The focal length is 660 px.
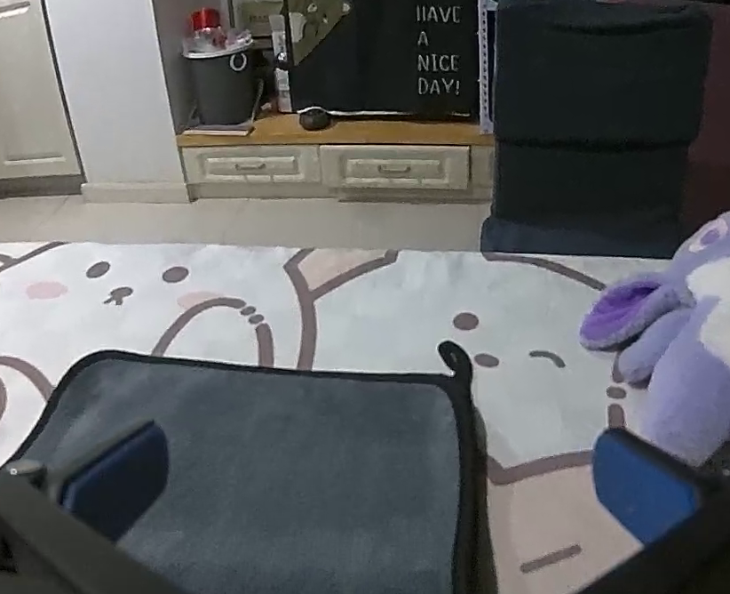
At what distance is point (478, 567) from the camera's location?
0.34 meters

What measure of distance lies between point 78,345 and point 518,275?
374mm

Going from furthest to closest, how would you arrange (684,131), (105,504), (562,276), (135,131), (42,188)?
(42,188) → (135,131) → (684,131) → (562,276) → (105,504)

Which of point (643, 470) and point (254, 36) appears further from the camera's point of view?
point (254, 36)

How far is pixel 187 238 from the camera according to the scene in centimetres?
213.0

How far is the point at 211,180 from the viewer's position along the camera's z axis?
228.6 cm

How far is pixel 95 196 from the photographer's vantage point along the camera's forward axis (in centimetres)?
241.4

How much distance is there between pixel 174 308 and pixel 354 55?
168.1 centimetres

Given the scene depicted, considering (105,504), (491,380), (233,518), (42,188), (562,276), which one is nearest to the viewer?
(105,504)

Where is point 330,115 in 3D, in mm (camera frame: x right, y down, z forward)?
(-117, -609, 2165)

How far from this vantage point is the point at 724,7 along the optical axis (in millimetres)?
1505

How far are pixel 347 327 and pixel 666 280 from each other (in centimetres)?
25.0

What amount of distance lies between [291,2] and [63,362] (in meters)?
1.77

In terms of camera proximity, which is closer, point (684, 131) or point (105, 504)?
point (105, 504)

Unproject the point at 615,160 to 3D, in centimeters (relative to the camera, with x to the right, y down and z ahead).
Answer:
(45.9, -24.8, 113.3)

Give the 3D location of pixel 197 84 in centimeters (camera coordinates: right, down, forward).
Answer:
(-57.8, -72.7, 214.1)

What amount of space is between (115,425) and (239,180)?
192.3cm

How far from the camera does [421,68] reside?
2.01m

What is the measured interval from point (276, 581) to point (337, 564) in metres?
0.03

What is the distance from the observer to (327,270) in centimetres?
57.4

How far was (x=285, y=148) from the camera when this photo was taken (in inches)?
85.14

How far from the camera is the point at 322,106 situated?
2.15m

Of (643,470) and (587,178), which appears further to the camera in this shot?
(587,178)
